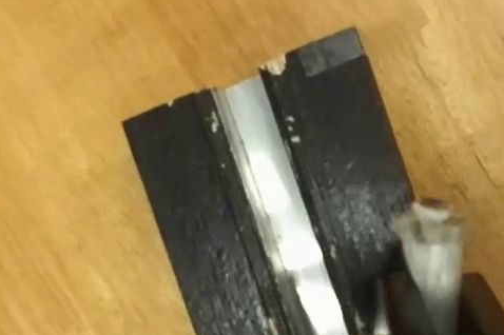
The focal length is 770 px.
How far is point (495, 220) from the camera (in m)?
0.250
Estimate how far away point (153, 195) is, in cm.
21.1
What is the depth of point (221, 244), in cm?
20.8
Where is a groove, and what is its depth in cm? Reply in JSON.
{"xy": [274, 186], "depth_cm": 20.5}
